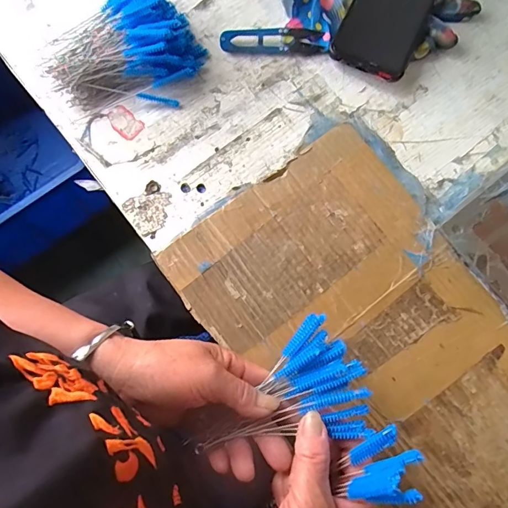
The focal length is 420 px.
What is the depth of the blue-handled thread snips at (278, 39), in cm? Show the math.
Edges: (219, 38), (322, 38)
Real size ≈ 10.4 cm
Size in pixels = 322 - 219 = 103 px
Depth = focal length * real size / size in pixels = 420 * 10.4 / 103 = 42.4 cm
